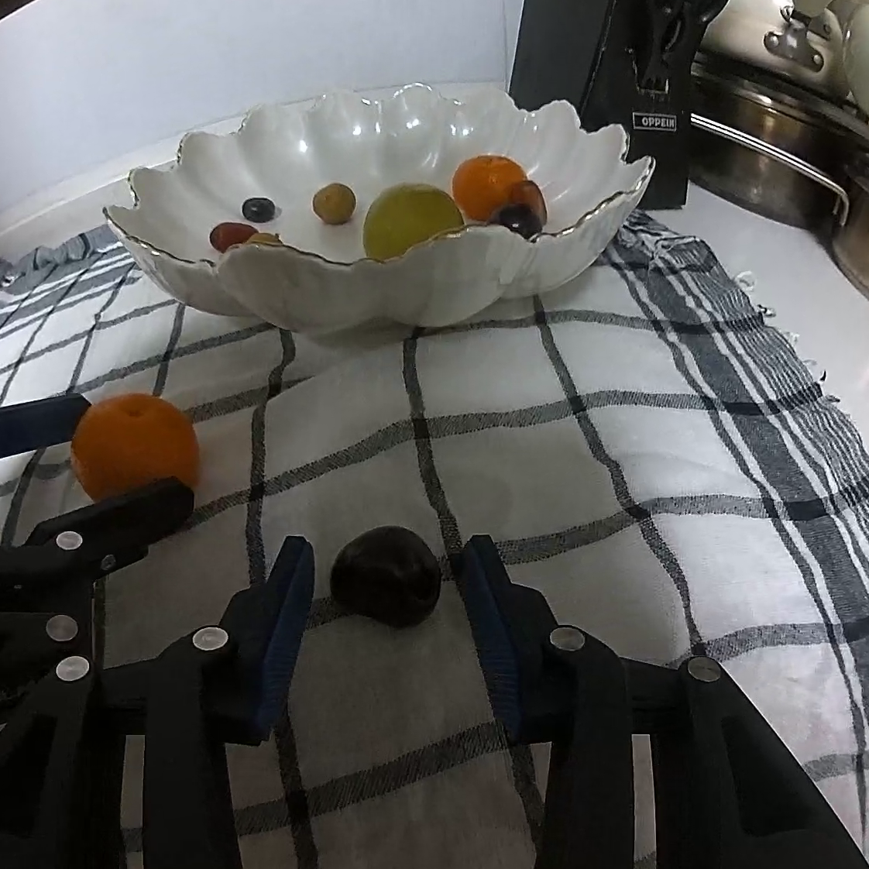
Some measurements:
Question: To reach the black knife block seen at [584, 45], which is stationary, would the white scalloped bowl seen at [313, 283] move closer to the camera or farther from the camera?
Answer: Farther

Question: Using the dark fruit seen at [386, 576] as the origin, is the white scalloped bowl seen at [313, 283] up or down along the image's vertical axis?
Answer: Up

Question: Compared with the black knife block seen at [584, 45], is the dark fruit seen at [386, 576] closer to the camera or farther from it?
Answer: Closer

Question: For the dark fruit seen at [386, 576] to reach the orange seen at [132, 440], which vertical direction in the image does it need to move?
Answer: Up

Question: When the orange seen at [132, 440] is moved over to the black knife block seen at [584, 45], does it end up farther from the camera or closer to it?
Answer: Farther

